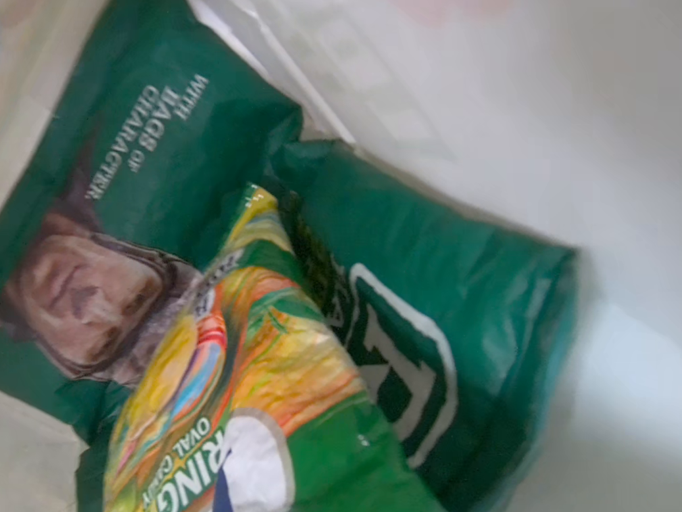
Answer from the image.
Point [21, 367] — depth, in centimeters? 18.6 cm.
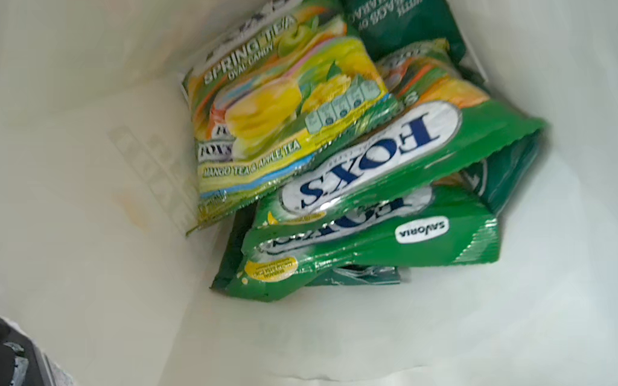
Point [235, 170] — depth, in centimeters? 25.1 cm.
